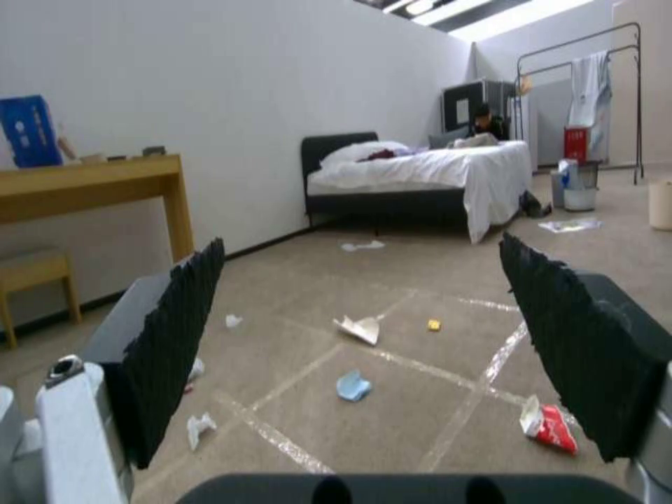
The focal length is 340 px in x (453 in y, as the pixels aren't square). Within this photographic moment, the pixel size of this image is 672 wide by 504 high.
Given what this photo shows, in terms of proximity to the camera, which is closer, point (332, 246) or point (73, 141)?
point (73, 141)

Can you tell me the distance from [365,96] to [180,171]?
111.73 inches

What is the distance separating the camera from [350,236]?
11.390 ft

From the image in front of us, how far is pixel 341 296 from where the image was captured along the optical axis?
2.020 metres

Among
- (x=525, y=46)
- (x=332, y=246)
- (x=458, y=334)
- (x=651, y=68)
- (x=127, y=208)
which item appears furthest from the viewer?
(x=525, y=46)

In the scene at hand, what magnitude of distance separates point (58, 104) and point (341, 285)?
7.059 feet

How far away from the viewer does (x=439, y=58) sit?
6049 mm

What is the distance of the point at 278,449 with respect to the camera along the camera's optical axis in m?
1.002

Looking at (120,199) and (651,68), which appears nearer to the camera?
(120,199)

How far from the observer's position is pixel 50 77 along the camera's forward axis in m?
2.294

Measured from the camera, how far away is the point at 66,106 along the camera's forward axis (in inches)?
92.72

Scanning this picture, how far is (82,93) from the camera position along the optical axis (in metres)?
2.417

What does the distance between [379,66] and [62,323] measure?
167.31 inches

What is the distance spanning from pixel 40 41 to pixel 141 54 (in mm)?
617

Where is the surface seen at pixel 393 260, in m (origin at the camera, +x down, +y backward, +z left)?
(0.048, -2.524, -0.425)

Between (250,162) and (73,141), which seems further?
(250,162)

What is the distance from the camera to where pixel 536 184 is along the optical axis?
436.9cm

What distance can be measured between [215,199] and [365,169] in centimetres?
143.0

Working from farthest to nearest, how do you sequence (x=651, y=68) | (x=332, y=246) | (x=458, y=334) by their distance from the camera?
(x=651, y=68) > (x=332, y=246) > (x=458, y=334)

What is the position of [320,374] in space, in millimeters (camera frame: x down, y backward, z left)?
(359, -1317, 60)

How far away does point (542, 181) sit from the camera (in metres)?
4.381

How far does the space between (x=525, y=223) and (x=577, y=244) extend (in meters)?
0.670

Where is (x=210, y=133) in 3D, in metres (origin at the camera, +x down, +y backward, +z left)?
(-0.808, -3.094, 1.149)
